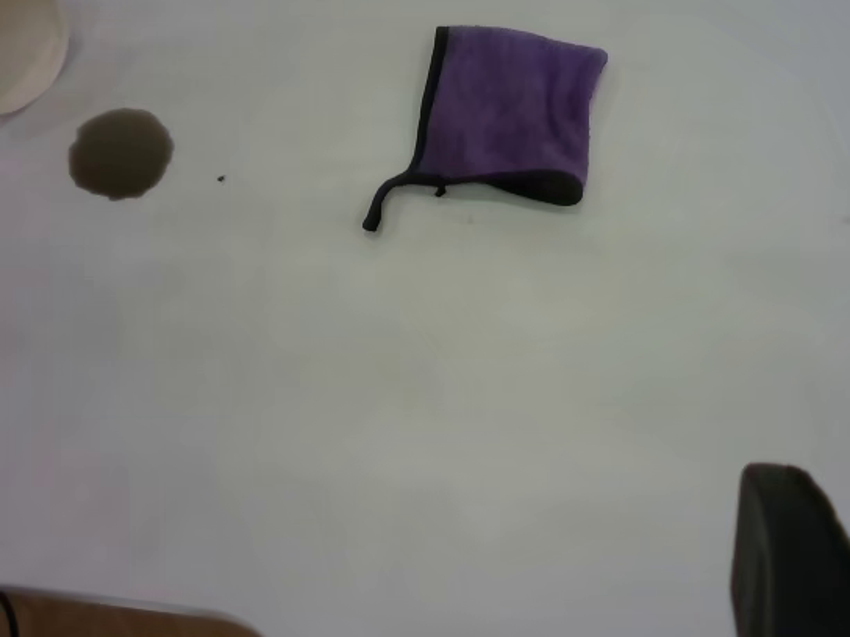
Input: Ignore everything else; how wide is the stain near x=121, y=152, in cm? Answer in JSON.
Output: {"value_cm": 6.0}
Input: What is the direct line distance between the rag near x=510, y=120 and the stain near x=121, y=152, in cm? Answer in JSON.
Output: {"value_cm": 23.4}
